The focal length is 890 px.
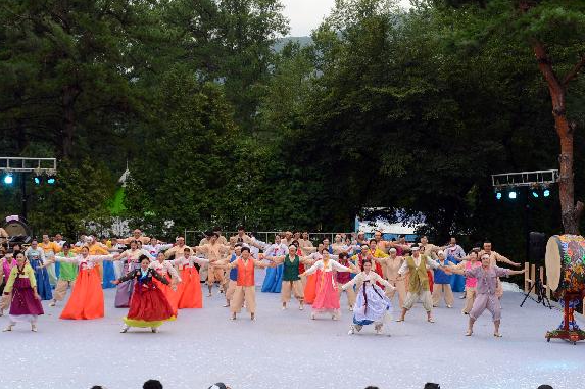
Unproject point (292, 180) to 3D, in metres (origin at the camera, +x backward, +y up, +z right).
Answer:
(-32.56, 0.52, 0.00)

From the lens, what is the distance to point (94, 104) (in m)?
33.6

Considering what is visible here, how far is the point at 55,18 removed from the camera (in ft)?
108

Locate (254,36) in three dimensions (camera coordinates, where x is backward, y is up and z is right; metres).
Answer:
(-54.95, 9.78, -2.34)

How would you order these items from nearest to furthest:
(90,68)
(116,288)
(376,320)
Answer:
(376,320) → (116,288) → (90,68)

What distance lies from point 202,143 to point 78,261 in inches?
601

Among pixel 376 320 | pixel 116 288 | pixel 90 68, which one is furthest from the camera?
pixel 90 68

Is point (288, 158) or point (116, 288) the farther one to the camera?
point (288, 158)

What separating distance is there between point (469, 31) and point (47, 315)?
14.2 meters

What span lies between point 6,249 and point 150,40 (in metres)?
15.3

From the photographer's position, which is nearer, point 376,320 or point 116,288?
point 376,320

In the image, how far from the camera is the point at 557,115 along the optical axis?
26.5 meters

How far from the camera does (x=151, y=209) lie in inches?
1299

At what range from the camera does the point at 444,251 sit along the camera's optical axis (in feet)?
68.2

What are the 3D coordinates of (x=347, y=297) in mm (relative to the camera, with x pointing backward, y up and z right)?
(-19852, -2283, 1221)

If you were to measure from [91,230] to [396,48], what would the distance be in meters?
12.2

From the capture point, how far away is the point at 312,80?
33.7m

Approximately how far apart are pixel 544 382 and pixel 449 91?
19045 mm

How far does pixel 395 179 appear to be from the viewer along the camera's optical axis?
30369 mm

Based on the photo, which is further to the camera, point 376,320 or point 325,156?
point 325,156

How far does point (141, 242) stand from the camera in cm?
1854

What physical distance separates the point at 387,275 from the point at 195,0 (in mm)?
36416

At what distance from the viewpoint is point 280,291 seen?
23284 mm
